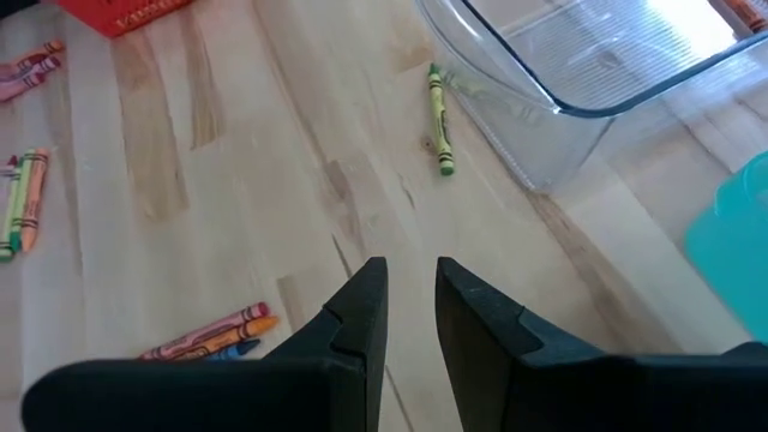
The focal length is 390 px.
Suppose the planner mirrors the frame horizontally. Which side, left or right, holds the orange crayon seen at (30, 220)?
right
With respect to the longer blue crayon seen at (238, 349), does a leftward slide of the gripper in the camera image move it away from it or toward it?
toward it
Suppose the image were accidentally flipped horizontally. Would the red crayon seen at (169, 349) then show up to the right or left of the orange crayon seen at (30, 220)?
left
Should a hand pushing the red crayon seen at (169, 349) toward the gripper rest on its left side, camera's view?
yes
